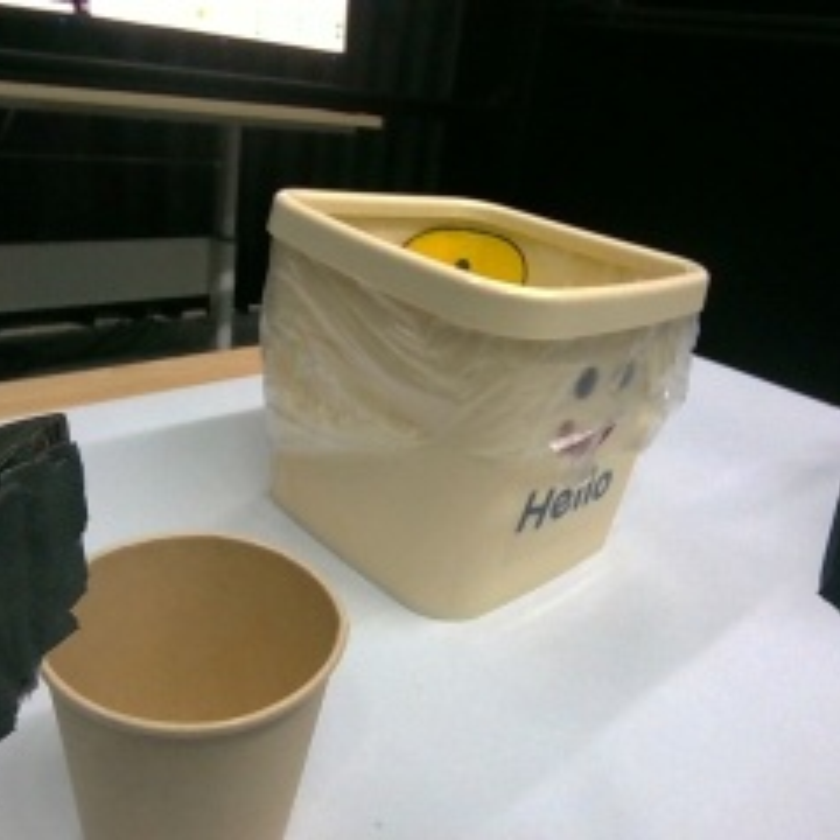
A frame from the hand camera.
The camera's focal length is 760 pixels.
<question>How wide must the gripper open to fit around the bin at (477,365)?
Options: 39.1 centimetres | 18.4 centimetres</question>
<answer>18.4 centimetres</answer>
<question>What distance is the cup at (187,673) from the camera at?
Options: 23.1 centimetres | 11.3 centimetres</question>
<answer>23.1 centimetres</answer>
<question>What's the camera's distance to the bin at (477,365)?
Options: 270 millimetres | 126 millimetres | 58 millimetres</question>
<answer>270 millimetres</answer>
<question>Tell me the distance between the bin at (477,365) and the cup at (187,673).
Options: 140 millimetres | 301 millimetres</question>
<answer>140 millimetres</answer>
